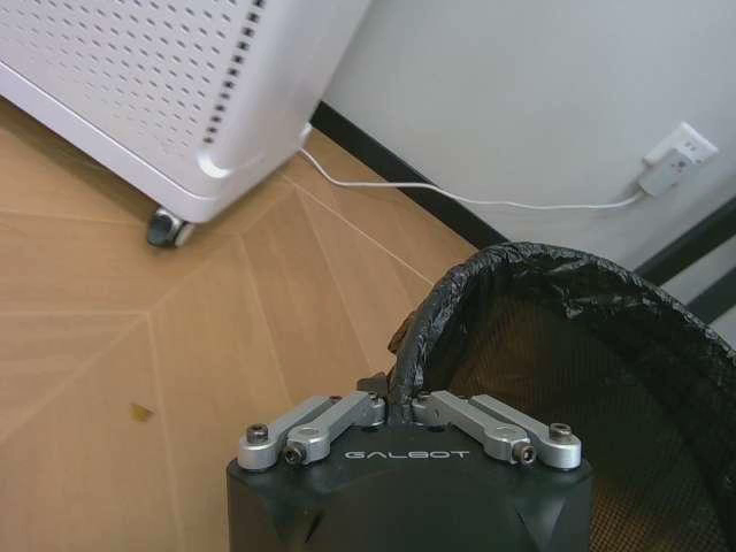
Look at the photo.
So which is further, point (154, 232) or point (40, 376)?
Looking at point (154, 232) and point (40, 376), the one further back is point (154, 232).
Need to know if point (271, 345) is further from the camera than point (81, 342). Yes or no?
Yes.
Please estimate how far point (81, 342) lies from point (154, 232).
As the crow flies, point (81, 342) to point (154, 232) is 15.4 centimetres.
Check which of point (222, 155) and point (191, 488) is farther from the camera.
In this photo, of point (222, 155) and point (191, 488), the more distant one is point (222, 155).
Could you estimate how far point (160, 297) is from the camera?
From the viewpoint of this photo, point (160, 297) is 52.7 centimetres away.
